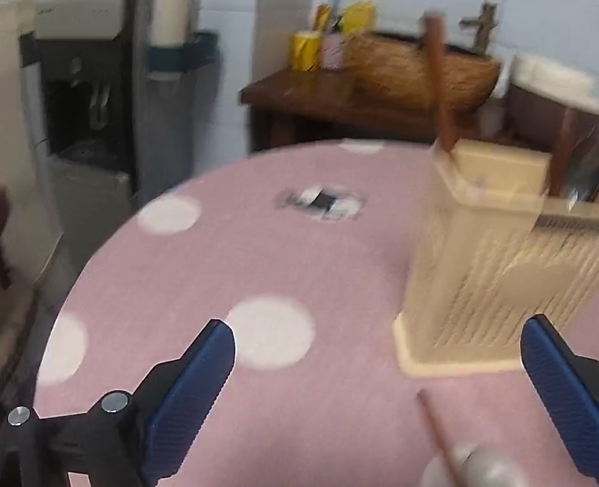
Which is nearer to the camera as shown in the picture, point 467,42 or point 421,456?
point 421,456

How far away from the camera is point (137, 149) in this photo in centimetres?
80.2

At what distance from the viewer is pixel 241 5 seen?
0.784m

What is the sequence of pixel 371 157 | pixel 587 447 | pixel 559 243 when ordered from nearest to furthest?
pixel 587 447 → pixel 559 243 → pixel 371 157

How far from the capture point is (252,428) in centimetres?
23.4

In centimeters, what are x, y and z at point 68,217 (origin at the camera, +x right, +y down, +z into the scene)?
(-65.1, -5.6, 94.9)

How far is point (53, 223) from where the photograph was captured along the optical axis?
96.2cm

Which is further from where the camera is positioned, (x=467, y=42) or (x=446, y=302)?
(x=467, y=42)

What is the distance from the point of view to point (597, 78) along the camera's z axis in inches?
34.96

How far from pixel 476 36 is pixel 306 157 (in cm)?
76.5

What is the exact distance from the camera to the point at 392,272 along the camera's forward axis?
1.202 feet

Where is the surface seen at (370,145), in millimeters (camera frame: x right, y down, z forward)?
(112, -157, 609)

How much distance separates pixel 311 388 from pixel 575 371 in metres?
0.210

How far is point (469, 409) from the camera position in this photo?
0.243 metres

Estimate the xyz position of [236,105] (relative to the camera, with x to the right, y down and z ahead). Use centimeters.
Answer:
(-16.9, -34.0, 93.7)

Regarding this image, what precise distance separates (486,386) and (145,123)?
0.812 meters

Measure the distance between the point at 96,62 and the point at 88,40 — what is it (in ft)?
0.176

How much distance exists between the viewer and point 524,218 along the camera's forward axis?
0.180 metres

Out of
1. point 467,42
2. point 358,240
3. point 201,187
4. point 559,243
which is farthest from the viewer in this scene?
point 467,42

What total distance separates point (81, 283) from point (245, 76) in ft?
2.345

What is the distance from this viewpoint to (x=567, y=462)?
0.195 m

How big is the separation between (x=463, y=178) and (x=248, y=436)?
0.723ft

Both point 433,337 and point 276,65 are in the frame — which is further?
point 276,65
